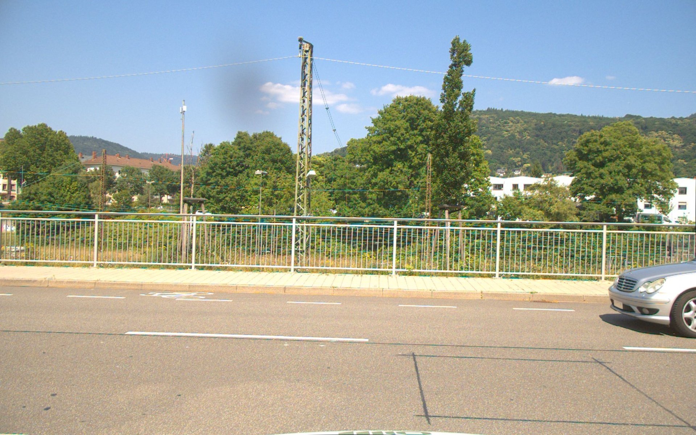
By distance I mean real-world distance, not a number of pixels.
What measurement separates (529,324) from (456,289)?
359 centimetres

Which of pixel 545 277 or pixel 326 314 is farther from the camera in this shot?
pixel 545 277

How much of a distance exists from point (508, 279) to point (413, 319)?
5457mm

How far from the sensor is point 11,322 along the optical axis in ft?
25.7

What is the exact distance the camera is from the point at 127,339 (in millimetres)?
6992

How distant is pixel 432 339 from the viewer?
7179 mm

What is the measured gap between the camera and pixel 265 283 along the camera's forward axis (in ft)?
40.2

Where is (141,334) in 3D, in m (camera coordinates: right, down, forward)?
(-2.61, 1.41, 7.18)

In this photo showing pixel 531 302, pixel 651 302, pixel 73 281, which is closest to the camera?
pixel 651 302

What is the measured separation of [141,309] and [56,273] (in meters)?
5.07

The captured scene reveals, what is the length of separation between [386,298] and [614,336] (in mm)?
4583

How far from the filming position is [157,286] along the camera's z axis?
12174 mm

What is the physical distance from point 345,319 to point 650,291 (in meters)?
4.50

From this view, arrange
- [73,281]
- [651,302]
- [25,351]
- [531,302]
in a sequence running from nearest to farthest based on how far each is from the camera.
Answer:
1. [25,351]
2. [651,302]
3. [531,302]
4. [73,281]

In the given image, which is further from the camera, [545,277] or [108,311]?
[545,277]

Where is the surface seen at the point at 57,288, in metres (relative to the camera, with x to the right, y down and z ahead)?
(-6.00, 1.45, 11.87)

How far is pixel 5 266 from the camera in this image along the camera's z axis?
47.4ft

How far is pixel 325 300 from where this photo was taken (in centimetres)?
1071

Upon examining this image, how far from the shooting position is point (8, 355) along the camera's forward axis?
241 inches

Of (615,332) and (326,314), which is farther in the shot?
(326,314)

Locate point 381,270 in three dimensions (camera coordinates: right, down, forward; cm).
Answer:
(72, 138, 1491)

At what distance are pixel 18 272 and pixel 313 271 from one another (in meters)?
6.77

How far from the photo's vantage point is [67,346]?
6530 millimetres
